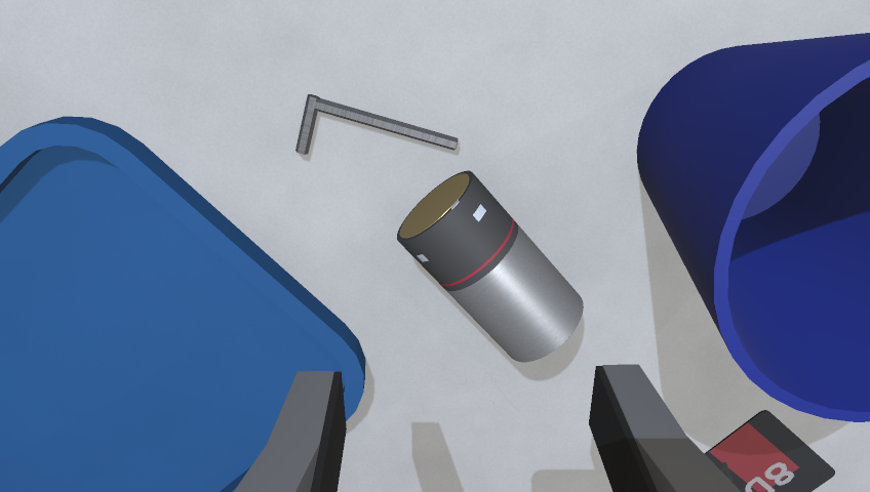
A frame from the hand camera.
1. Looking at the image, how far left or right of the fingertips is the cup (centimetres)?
11.4 cm to the right
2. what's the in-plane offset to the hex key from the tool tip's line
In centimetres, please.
2.9 cm to the left, 4.8 cm up
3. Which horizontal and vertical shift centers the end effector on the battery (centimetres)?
1.1 cm to the right, 0.9 cm up
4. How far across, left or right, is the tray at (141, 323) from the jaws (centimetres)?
11.6 cm to the left
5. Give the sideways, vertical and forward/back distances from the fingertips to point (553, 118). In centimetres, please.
3.4 cm to the right, 4.7 cm up, 8.6 cm forward
